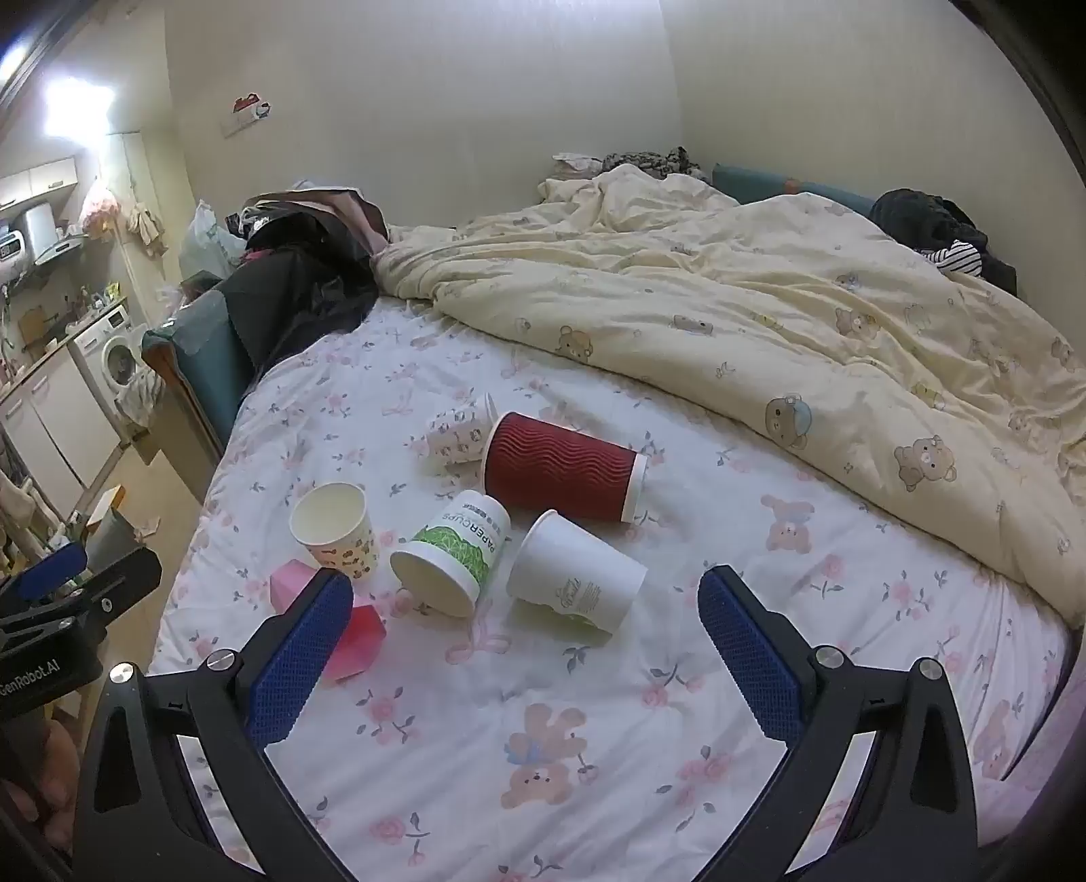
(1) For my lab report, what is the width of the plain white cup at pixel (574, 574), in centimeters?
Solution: Around 5.6 cm, I'd say.
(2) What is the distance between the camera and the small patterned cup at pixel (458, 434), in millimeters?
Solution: The depth is 403 mm.
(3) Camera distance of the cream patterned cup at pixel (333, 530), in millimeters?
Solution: 312 mm.
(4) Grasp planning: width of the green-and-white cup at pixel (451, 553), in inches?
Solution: Approximately 2.4 in.
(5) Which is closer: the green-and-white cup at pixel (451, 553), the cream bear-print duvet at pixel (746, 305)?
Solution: The green-and-white cup, by the look of it.
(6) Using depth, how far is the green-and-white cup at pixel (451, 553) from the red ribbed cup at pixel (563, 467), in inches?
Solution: It comes to 4.4 in.
